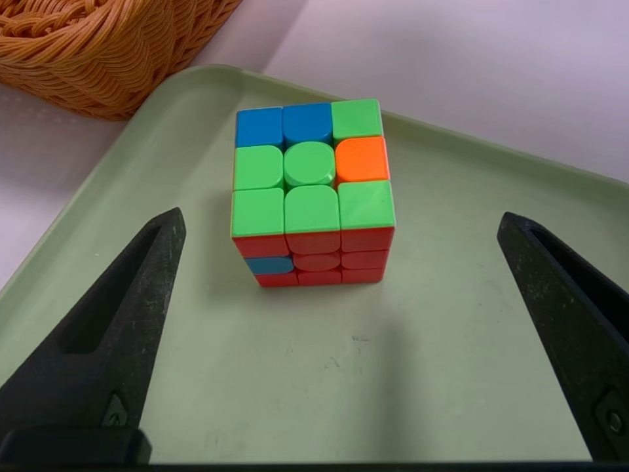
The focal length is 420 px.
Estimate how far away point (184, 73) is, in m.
0.237
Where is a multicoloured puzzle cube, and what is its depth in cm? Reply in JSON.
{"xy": [312, 225], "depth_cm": 14.1}
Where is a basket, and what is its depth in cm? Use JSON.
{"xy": [86, 53], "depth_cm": 15.2}
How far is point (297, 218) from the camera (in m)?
0.142
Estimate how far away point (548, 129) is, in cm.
21.7
